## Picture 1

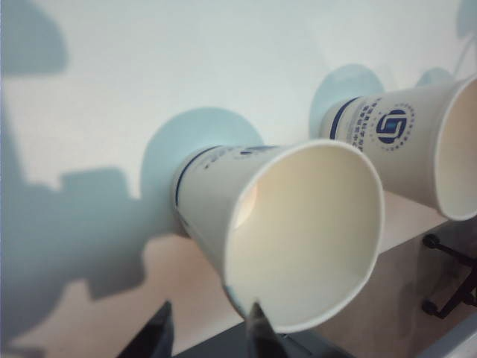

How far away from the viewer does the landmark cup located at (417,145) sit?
The depth is 16.0 centimeters.
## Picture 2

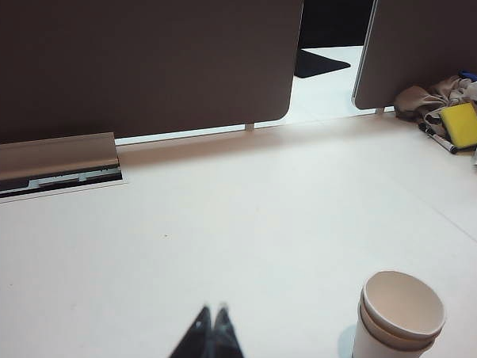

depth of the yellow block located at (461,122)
I'd estimate 83.8 centimeters.
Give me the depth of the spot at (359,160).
79.0 centimeters, roughly.
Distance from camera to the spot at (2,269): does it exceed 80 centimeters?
nope
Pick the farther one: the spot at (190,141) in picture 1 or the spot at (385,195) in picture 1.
The spot at (385,195) in picture 1 sits farther back.
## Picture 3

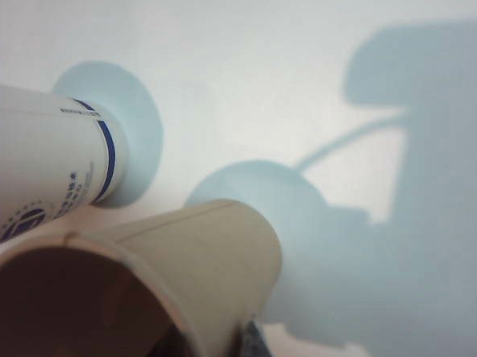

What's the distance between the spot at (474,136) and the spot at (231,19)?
It's about 10.7 centimeters.
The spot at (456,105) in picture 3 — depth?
13.2 centimeters.
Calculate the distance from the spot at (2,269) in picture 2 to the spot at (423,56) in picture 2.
About 101.8 centimeters.
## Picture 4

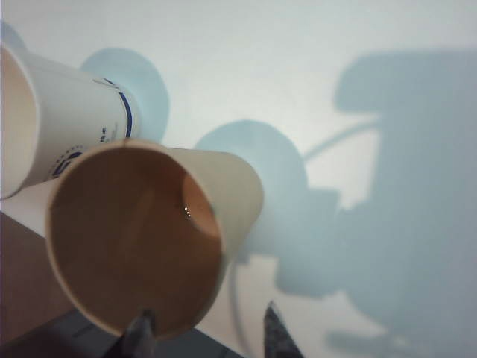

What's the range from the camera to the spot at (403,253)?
That's 18.5 centimeters.
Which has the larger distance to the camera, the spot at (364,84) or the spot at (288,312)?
The spot at (288,312) is farther.
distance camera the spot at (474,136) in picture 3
13.1 centimeters from the camera.
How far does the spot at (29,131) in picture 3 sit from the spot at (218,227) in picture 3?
That's roughly 7.5 centimeters.
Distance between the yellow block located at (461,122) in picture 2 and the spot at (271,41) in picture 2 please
Best guess: 48.8 centimeters.
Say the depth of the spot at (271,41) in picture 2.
Somewhere near 78.2 centimeters.
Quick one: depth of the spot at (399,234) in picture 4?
Somewhere near 18.4 centimeters.
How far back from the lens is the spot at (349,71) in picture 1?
About 22.9 centimeters.
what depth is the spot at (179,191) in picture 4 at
The depth is 21.3 centimeters.
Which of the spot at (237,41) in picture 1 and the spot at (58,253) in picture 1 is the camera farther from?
The spot at (237,41) in picture 1, it's more distant.
